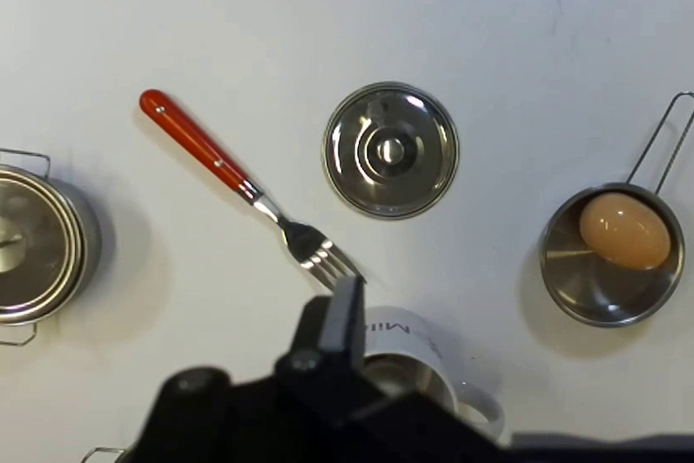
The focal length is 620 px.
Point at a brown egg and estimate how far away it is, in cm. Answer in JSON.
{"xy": [626, 232], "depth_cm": 39.9}
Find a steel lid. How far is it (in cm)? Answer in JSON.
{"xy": [390, 150], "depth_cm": 41.7}
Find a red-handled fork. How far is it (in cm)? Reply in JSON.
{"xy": [191, 139], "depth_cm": 40.7}
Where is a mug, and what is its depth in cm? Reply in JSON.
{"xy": [398, 334], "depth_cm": 37.1}
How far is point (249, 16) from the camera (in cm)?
40.7
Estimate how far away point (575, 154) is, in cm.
42.6
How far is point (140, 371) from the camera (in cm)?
43.4
